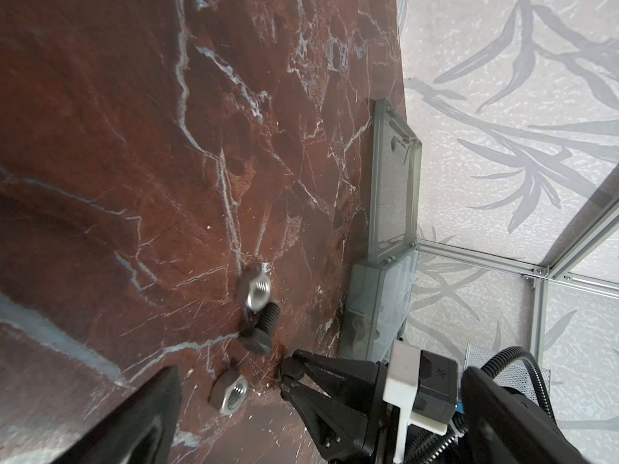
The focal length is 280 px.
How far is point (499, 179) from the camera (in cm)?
61.6
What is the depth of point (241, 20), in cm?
15.5
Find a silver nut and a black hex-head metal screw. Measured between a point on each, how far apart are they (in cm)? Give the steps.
Silver nut: at (254, 286), depth ≈ 20.8 cm
Black hex-head metal screw: at (256, 334), depth ≈ 20.9 cm
Gap across the image ≈ 3.4 cm
Depth gap = 20.9 − 20.8 = 0.1 cm
Distance = √(gap across the image² + depth gap²) = √(3.4² + 0.1²) = 3.4 cm
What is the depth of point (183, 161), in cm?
14.0
